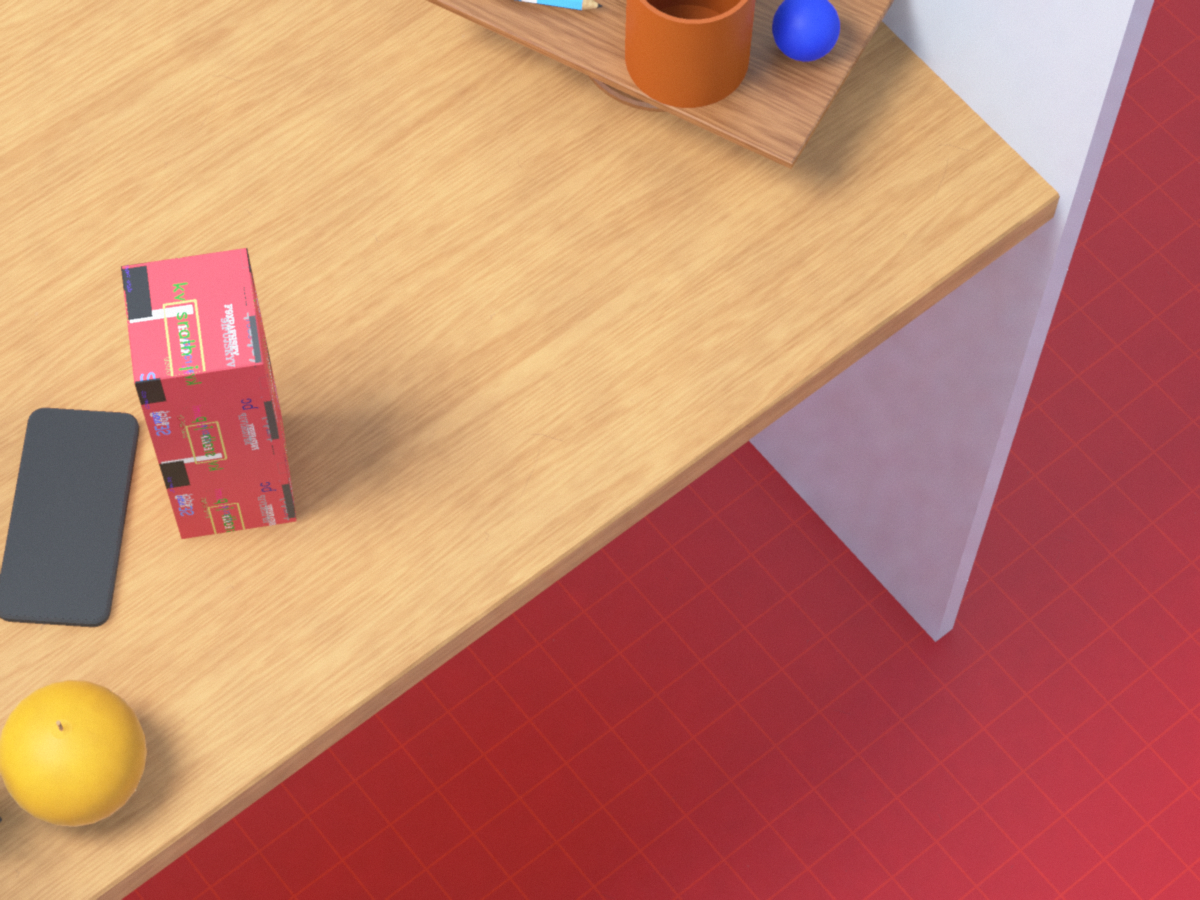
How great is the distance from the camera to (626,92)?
1.741 m

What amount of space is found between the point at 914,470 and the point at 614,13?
2.030 ft

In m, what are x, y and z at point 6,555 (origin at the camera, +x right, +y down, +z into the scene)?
(-0.356, 0.063, 1.648)

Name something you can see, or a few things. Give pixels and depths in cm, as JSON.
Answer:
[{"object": "ball", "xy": [805, 28], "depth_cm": 171.1}]

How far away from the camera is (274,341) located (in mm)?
1724

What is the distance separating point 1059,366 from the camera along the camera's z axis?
2.558 meters

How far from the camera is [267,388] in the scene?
1.512 metres

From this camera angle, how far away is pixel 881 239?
1.762 meters

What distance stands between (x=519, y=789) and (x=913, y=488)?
1.414ft

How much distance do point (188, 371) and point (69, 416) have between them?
232mm

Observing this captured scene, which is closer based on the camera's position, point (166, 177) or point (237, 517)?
point (237, 517)

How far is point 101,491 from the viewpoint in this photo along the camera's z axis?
1.667m

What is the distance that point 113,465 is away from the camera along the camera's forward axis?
1.675 metres

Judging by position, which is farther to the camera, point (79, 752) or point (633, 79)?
point (633, 79)

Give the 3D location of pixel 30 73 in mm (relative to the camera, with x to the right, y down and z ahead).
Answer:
(-376, -249, 1812)

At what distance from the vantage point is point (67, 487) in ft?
5.473

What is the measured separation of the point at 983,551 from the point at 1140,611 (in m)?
0.148
